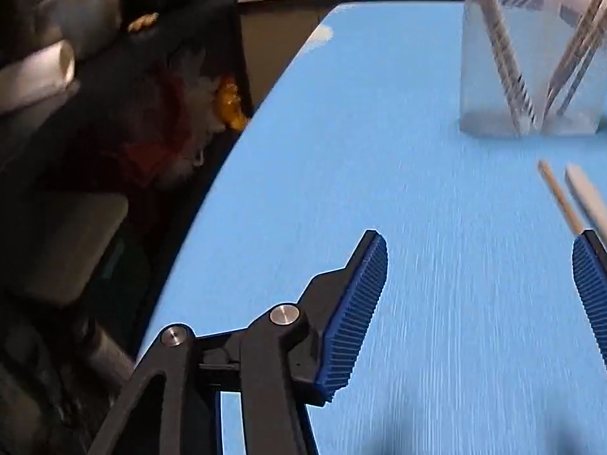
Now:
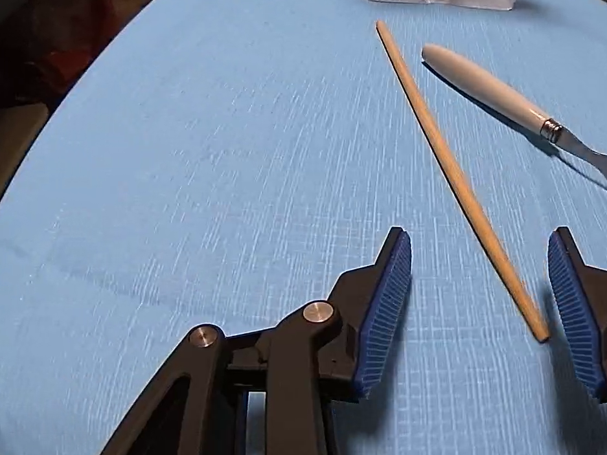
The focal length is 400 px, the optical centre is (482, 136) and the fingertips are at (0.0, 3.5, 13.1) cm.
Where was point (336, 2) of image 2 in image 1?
[439, 137]
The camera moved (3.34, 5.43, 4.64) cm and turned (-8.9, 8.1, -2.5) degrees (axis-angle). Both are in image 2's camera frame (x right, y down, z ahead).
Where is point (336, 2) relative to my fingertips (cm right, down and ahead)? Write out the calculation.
Match in image 1: (439, 137)
Lens distortion: too large to triangulate
Depth by eye ≈ 30.6 cm
Right of the camera ≈ -12.2 cm
Down from the camera ≈ -11.3 cm
Offset = (right, down, depth) − fingertips = (-12.2, -11.3, 30.6) − (0.0, 3.5, 13.1) = (-12.2, -14.8, 17.5) cm
Would closing now pinch that exact spot? no
